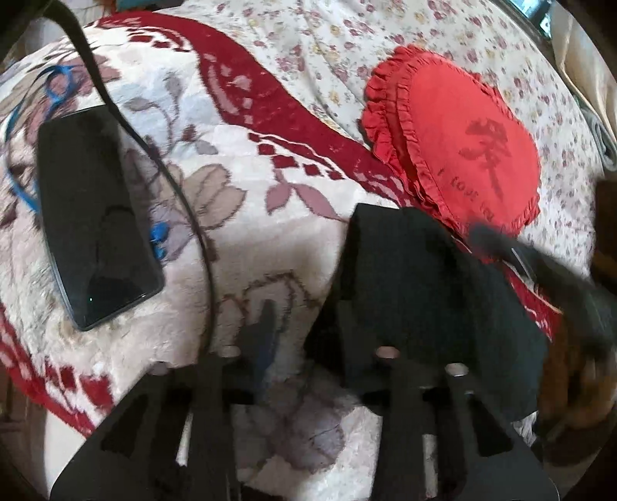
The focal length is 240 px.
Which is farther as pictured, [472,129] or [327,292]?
[472,129]

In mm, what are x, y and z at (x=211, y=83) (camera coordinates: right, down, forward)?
(-106, -191, 203)

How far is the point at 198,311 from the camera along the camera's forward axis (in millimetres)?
133

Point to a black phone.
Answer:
(96, 216)

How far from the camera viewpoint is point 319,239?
0.19m

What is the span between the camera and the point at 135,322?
11.7cm

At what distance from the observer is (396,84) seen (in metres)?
0.28

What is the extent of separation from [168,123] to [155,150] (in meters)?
0.03

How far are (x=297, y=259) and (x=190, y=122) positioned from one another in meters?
0.18

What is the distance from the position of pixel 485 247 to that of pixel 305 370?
0.13 meters

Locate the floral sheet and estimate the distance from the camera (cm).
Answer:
(316, 50), 31.2 cm

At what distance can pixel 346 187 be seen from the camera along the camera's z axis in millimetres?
247

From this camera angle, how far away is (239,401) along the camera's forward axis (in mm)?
66

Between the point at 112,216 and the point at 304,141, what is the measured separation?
23.9 cm

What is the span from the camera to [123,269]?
0.387 feet

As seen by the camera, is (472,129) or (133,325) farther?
(472,129)

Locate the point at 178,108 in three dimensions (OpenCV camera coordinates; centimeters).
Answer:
(-12.7, -14.4, 18.0)

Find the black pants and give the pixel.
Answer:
(432,293)

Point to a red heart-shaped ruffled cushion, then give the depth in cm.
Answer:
(463,147), 26.2 cm

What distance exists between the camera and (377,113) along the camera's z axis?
0.32 m

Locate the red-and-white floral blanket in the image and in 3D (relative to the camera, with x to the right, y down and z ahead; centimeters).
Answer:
(238, 239), at (-4.8, -0.9, 16.6)

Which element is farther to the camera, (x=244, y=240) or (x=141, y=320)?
(x=244, y=240)
